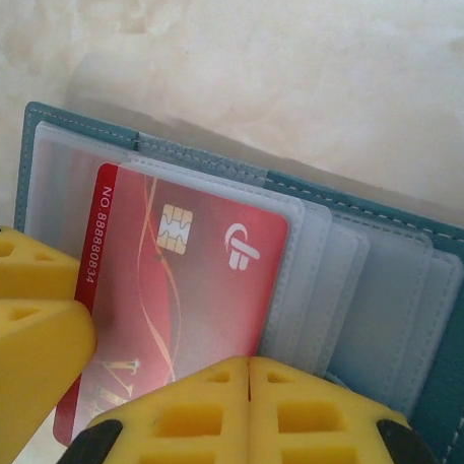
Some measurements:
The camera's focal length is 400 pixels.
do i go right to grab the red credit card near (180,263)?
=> No.
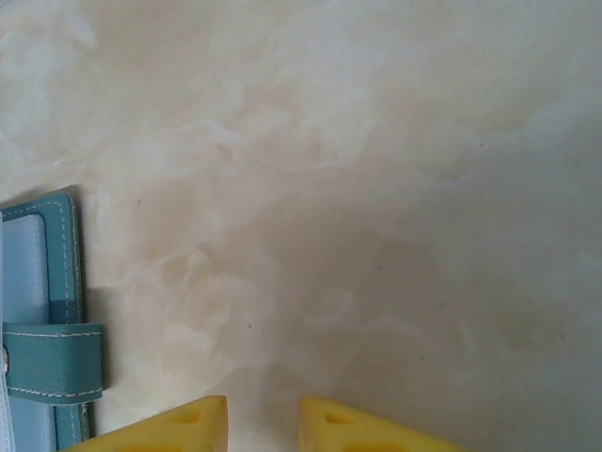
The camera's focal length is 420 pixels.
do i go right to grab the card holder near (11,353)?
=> No.
